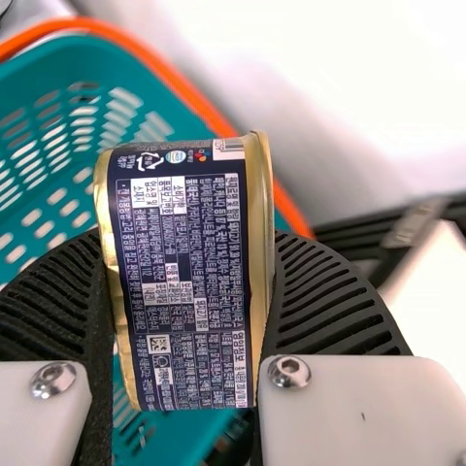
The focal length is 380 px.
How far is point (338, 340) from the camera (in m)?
0.084
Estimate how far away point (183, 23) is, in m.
0.465
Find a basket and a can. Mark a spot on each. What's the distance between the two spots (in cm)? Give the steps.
Basket: at (5, 148), depth ≈ 28.8 cm
Can: at (184, 208), depth ≈ 10.6 cm
Gap in the image plane ≈ 16.6 cm
Depth gap = 28.8 - 10.6 = 18.2 cm
Distance = √(gap in the image plane² + depth gap²) = √(16.6² + 18.2²) = 24.6 cm
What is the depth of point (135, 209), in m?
0.106
